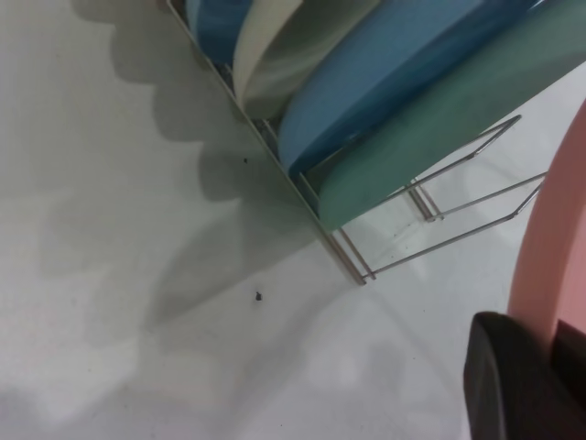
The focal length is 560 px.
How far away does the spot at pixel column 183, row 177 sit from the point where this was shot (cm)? ~30 cm
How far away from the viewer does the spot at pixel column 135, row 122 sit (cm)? ~29 cm
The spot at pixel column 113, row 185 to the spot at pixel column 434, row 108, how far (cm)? ~16 cm
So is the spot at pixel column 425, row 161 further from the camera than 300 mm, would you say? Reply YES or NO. NO
